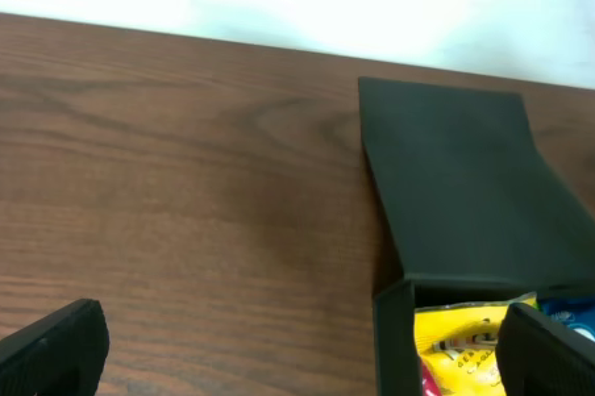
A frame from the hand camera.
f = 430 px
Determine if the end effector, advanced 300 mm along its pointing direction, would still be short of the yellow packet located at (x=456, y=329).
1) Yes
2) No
2)
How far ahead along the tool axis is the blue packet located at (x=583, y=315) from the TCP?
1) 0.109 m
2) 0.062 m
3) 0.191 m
3)
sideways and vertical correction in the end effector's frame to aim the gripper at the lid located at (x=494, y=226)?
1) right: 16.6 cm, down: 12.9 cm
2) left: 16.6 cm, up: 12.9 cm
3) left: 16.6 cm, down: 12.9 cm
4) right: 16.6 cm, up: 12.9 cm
1)
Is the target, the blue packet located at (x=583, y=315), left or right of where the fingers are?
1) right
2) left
1)
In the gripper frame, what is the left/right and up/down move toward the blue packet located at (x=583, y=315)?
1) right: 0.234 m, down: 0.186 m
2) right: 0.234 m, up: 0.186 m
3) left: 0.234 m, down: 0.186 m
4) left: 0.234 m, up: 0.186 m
1)
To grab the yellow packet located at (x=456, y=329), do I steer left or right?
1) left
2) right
2)
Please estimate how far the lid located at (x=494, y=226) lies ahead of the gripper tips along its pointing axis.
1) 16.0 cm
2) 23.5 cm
2)
